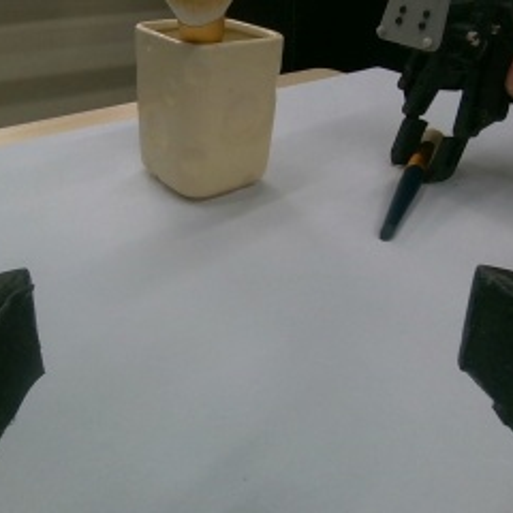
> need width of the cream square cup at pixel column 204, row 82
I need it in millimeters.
96 millimeters
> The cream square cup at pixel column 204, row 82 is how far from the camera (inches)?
11.3 inches
